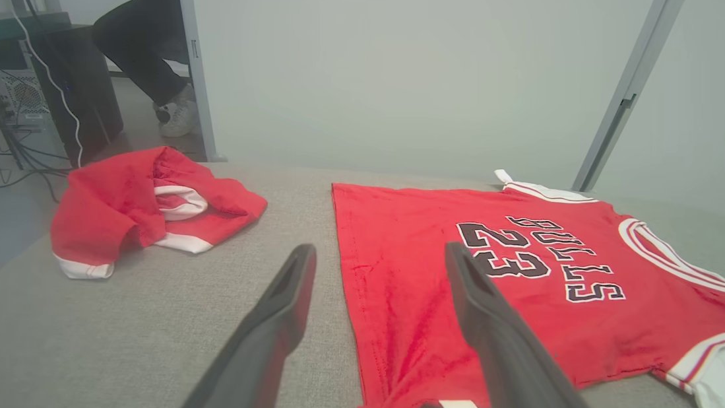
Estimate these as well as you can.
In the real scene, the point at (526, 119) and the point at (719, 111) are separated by 50.7 cm, point to point.
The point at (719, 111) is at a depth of 73.9 cm.
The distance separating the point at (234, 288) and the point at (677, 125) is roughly 107.5 cm.
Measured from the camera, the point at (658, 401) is 21.3 cm away.
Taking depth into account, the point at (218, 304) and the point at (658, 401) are 36.1 cm apart.
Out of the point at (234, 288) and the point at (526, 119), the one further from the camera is the point at (526, 119).
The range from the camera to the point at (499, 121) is 79.2 cm.
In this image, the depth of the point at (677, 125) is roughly 76.4 cm.
